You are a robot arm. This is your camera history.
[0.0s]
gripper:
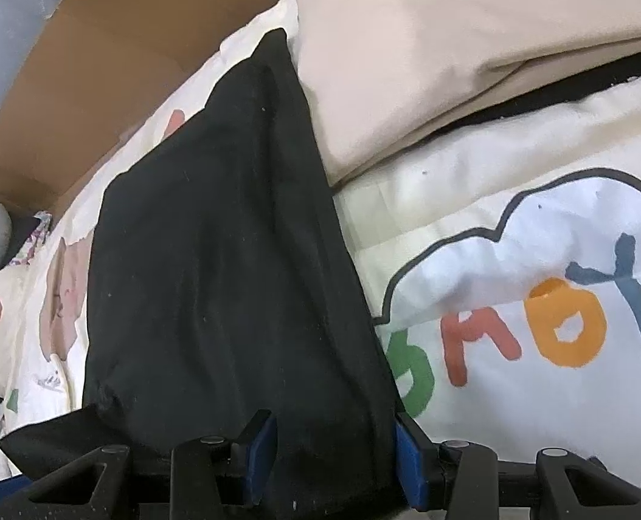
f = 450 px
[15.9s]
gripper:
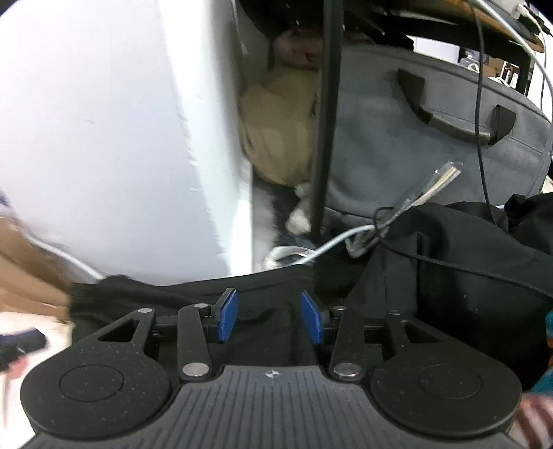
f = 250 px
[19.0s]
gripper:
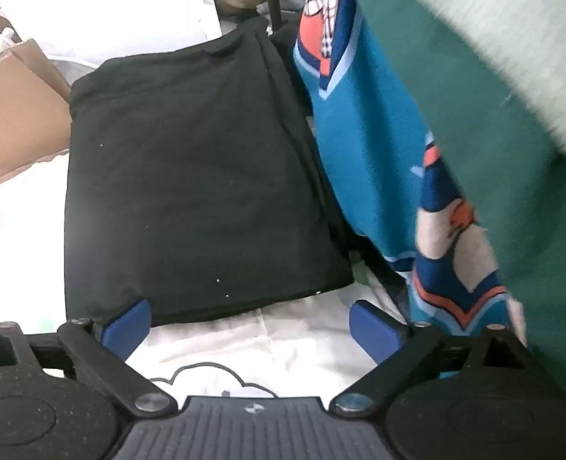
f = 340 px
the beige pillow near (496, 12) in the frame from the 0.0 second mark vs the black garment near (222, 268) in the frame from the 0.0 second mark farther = black garment
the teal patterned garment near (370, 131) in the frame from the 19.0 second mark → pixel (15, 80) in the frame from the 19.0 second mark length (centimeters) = 42.6
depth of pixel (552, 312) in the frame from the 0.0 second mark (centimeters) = 15.0
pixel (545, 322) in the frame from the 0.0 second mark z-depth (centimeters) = 15.0
